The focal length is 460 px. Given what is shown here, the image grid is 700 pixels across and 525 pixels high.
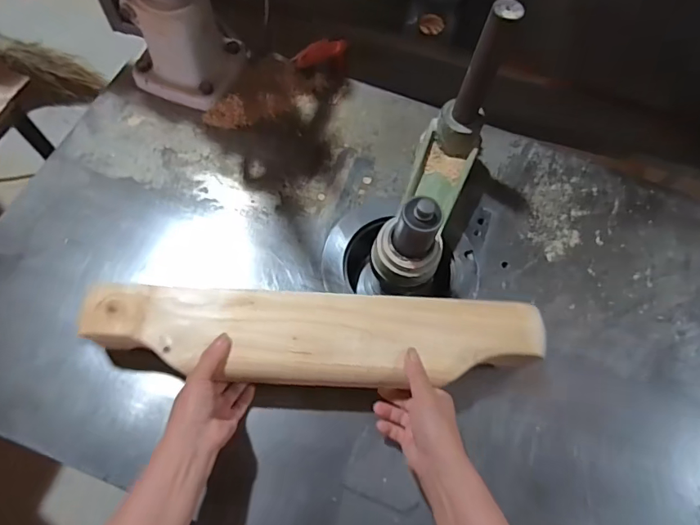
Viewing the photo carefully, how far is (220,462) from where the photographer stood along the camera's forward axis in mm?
1184

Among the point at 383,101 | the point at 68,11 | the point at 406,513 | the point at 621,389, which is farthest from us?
the point at 68,11

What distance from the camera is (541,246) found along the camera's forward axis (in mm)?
665

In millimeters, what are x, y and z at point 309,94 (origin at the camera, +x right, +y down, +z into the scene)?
(-66, -272, 746)

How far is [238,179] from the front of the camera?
67.9cm

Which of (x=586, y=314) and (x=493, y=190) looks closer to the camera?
(x=586, y=314)

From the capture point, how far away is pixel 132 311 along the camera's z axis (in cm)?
50.4

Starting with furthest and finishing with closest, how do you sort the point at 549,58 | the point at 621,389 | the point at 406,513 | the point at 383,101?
the point at 549,58
the point at 383,101
the point at 621,389
the point at 406,513

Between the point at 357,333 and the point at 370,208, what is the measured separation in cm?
22.5

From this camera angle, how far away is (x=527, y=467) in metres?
0.547

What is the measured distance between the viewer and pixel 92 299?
502mm

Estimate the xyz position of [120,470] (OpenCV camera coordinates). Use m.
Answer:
(-0.254, 0.230, 0.509)

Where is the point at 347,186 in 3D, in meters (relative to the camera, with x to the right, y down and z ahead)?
(-0.004, -0.114, 0.684)

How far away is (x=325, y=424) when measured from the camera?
1.764 ft

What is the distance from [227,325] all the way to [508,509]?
380 millimetres

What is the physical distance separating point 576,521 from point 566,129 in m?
1.006

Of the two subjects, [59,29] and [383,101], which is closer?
[383,101]

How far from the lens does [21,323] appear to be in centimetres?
56.6

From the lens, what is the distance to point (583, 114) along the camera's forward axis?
1.174 meters

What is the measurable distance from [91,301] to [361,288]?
1.167 feet

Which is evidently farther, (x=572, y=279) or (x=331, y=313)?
(x=572, y=279)

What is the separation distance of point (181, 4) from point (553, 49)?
998 mm

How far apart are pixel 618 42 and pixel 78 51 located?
5.637 feet
